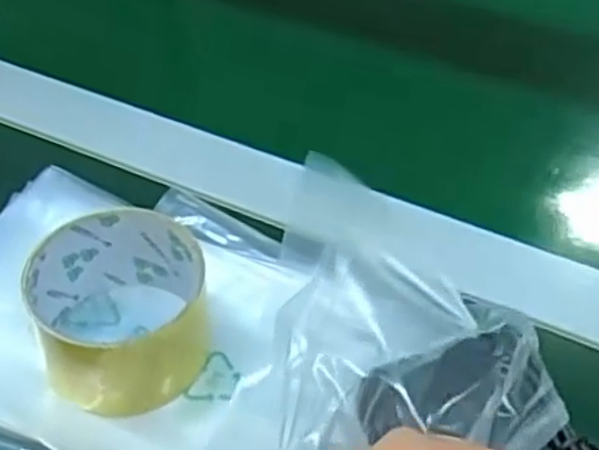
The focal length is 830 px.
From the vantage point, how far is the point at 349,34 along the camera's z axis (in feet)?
2.835

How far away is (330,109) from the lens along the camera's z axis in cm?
90.0

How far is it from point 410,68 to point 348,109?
0.079 meters

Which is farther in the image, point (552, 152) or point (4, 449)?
point (552, 152)

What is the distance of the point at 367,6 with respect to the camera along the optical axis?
2.783 ft

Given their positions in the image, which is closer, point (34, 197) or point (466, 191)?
point (34, 197)

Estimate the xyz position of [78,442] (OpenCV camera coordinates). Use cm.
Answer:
(-10.3, 10.1, 38.2)

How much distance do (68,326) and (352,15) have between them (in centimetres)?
53.7

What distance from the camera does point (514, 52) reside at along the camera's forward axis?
2.703 ft

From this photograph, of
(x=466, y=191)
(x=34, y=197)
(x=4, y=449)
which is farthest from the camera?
(x=466, y=191)

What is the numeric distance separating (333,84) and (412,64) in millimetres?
86

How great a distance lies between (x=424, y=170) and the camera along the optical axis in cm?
89.8

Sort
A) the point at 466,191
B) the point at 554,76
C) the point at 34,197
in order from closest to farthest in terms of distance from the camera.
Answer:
the point at 34,197, the point at 554,76, the point at 466,191

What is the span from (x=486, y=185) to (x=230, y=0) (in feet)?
1.114

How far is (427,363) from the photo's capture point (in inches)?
9.74

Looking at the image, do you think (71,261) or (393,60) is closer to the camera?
(71,261)

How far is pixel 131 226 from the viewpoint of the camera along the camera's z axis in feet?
1.333

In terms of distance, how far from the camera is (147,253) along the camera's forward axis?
0.418m

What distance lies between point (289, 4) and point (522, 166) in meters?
0.293

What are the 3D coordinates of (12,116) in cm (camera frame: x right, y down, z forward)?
(-20.5, -7.8, 58.4)

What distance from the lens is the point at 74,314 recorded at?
16.78 inches

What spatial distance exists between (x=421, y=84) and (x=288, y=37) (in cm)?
14.9

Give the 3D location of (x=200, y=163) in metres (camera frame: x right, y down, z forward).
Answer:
(-0.070, -0.043, 0.586)
